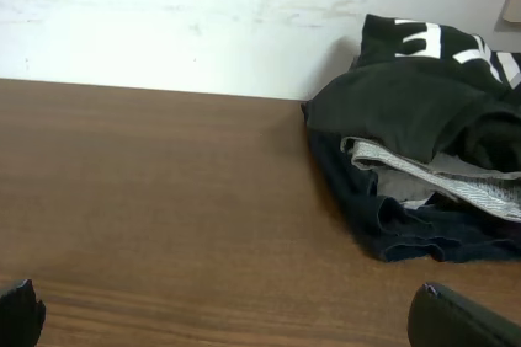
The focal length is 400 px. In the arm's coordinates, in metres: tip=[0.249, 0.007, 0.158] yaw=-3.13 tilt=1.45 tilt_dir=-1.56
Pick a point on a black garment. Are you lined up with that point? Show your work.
Black garment: pixel (434, 95)
Going straight down, the gripper lands: below the image
Error right in the image: about 0.192 m
Error up in the image: about 0.280 m
Image right, in the arm's axes = (cos(yaw), sin(yaw)) = (cos(-3.13), sin(-3.13)) = (-1.000, -0.012)
Image up, in the arm's axes = (-sin(yaw), cos(yaw)) = (0.012, -1.000)
Move = error right * image right + error up * image up = 0.192 * (-1.000, -0.012) + 0.280 * (0.012, -1.000) = (-0.189, -0.282) m
Goal = tip + move = (0.249, 0.007) + (-0.189, -0.282) = (0.060, -0.275) m
Distance to move = sqrt((-0.189)^2 + (-0.282)^2) = 0.339 m
Lined up (within 0.02 m)? 0.339 >= 0.02, so no
